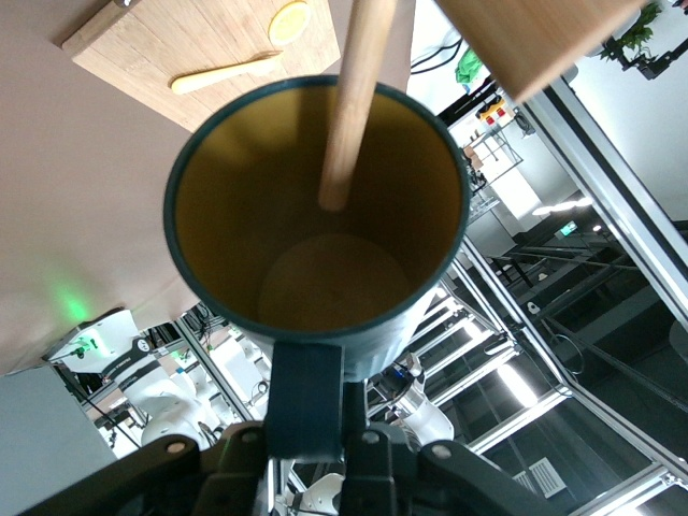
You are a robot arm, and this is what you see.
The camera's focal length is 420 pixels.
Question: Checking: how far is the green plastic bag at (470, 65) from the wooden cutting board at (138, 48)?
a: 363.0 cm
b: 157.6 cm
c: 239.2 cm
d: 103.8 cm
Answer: d

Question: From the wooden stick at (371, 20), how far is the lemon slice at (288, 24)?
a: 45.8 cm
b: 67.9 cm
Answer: a

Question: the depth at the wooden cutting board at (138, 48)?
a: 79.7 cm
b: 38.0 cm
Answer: b

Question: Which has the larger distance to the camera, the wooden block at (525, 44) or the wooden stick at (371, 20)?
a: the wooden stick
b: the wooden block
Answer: a

